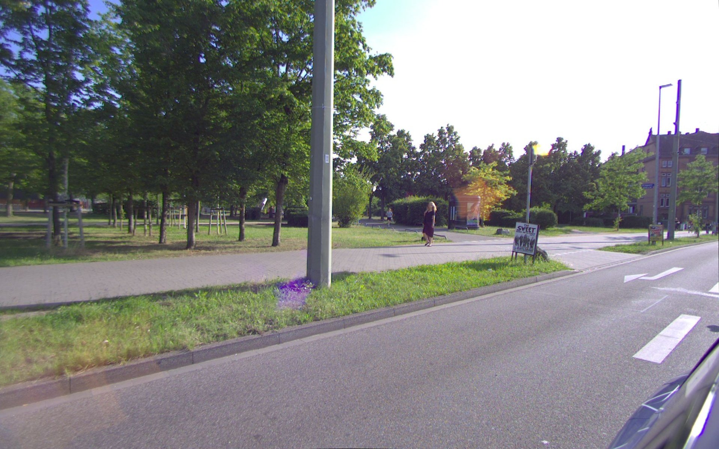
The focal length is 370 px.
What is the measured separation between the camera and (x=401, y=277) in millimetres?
7710

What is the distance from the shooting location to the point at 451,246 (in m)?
14.3

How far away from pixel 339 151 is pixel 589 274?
8404mm

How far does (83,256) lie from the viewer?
870 cm

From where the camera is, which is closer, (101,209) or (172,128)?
(172,128)

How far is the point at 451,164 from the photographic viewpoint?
5155 cm

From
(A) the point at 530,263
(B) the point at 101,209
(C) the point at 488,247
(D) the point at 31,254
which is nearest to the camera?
(D) the point at 31,254

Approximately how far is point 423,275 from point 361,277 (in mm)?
1453

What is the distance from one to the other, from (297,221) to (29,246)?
61.0 ft

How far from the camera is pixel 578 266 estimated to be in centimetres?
1114

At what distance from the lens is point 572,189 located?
54.7 meters

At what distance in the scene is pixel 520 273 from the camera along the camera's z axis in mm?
9134

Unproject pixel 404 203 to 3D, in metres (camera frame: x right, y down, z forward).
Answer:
(4.96, -1.58, 37.36)

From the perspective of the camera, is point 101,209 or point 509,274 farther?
point 101,209

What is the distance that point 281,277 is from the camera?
6.86 m

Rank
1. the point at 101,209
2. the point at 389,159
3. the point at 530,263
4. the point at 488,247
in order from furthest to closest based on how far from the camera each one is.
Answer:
the point at 389,159, the point at 101,209, the point at 488,247, the point at 530,263

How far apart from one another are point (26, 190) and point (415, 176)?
157 ft

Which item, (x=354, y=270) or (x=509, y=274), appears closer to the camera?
(x=354, y=270)

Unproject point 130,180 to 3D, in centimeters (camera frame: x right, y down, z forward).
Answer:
(-609, -104, 1008)

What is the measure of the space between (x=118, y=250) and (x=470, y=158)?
1978 inches

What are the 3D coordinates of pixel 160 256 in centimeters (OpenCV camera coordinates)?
(-485, 87, 930)

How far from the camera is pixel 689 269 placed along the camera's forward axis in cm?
1118

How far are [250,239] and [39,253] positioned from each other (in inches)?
297
